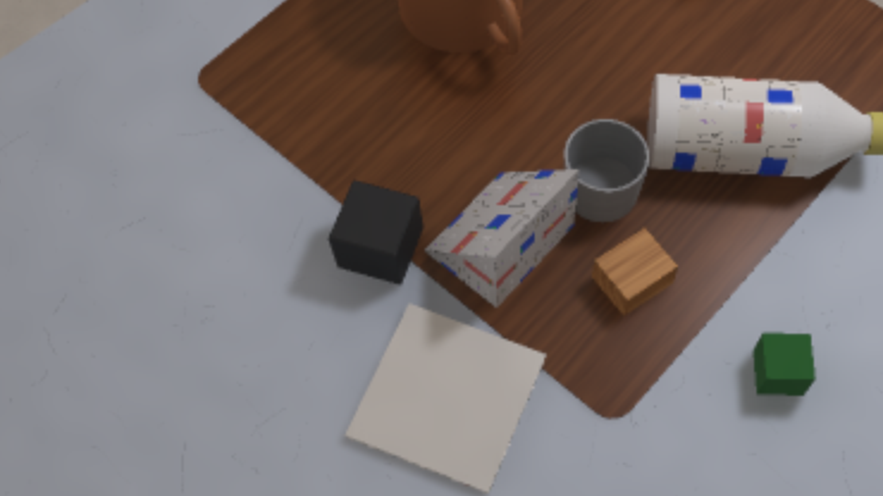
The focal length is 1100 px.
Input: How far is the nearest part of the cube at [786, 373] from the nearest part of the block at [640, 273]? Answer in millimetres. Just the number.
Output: 71
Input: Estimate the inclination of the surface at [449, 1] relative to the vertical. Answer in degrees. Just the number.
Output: 0
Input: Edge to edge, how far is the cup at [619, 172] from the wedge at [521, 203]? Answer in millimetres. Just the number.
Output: 7
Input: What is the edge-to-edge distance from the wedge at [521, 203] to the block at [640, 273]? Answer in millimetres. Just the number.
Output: 35
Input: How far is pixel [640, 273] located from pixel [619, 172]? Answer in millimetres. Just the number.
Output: 93
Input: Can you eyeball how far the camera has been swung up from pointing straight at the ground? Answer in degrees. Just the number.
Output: 27
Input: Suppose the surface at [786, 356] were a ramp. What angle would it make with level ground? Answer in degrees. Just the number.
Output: 0
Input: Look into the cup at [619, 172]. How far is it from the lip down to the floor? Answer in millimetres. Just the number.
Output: 43
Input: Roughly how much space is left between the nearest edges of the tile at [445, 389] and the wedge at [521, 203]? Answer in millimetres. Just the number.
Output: 21
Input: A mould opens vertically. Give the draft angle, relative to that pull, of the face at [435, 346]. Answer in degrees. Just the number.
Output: 90
